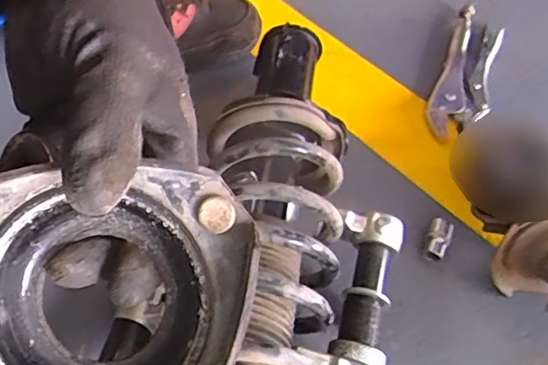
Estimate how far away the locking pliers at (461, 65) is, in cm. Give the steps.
Edge pixels: (485, 23), (444, 142)
Physical size across the line of sight ≈ 15.3 cm
Size in pixels = √((485 − 444)² + (142 − 23)²) = 126 px
Focal length ≈ 570 px
Distance from the camera = focal length × physical size / size in pixels = 570 × 15.3 / 126 = 69.2 cm
